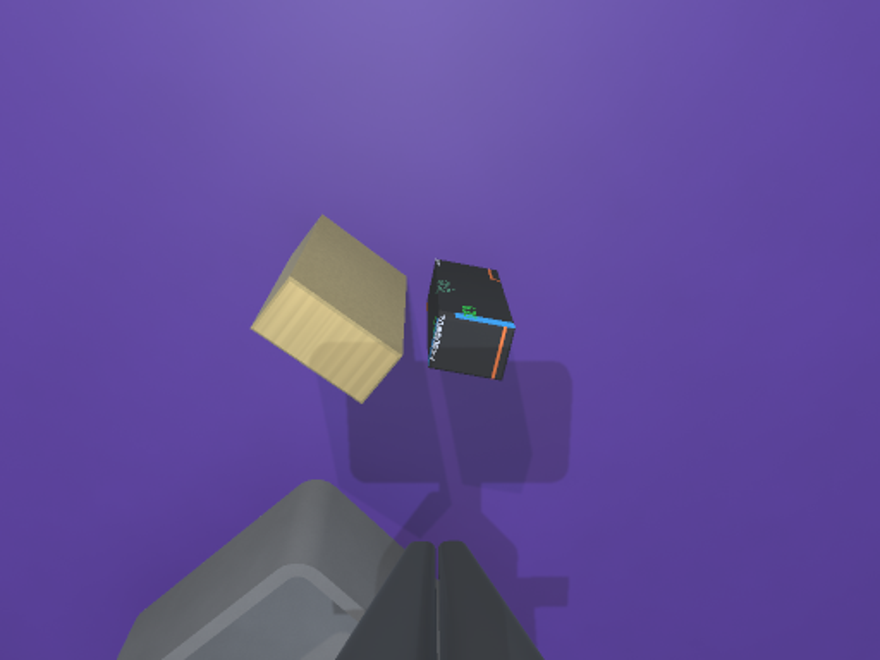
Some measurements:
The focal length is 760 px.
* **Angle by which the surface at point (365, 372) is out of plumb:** 90°
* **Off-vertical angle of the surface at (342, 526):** 0°
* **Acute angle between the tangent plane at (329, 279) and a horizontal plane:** 90°
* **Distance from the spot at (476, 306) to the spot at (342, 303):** 0.04 meters
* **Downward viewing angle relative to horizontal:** 68°
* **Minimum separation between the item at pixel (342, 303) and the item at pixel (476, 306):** 0.01 meters
